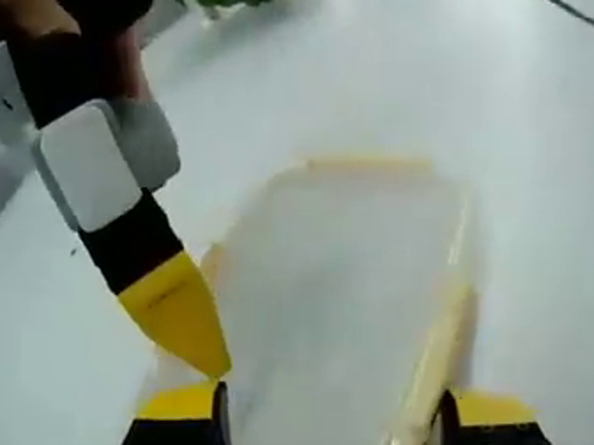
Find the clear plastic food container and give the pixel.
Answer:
[329, 357]

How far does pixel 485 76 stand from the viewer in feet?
0.918

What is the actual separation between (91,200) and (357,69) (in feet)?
1.128

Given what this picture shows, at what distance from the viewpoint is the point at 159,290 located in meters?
0.104

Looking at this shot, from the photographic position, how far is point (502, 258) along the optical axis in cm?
18.1

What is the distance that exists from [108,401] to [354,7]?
59.0cm

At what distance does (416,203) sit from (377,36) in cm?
28.2

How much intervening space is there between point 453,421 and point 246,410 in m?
0.141

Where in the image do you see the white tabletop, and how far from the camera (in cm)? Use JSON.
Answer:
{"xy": [548, 147], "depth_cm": 20.8}

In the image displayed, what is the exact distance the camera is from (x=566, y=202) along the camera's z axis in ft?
0.589

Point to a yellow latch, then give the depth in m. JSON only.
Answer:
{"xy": [432, 368], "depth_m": 0.163}

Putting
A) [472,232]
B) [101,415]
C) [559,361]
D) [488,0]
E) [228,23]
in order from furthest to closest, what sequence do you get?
[228,23]
[488,0]
[101,415]
[472,232]
[559,361]

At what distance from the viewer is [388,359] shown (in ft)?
0.585

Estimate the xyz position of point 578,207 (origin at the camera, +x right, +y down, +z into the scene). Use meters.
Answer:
(0.164, -0.008, 0.174)

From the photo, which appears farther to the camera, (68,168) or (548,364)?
(548,364)

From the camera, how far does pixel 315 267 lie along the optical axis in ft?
0.774

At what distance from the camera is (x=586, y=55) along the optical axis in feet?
0.796

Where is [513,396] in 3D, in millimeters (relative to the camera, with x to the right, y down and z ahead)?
(97, 81, 137)

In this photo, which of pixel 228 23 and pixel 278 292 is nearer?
pixel 278 292

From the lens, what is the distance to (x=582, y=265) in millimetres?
155
